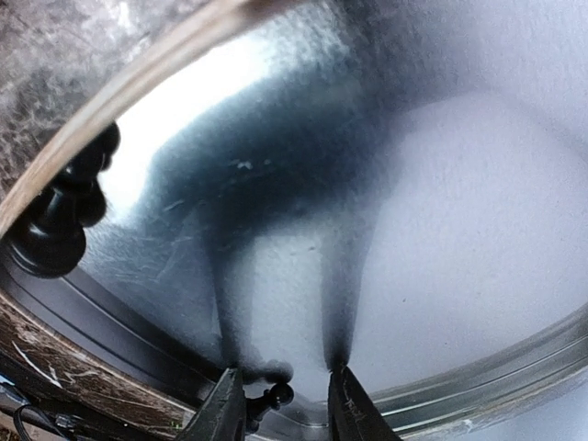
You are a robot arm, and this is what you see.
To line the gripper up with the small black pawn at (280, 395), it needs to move 0.2 cm left.
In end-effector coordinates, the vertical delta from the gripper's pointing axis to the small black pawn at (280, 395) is 0.9 cm down.
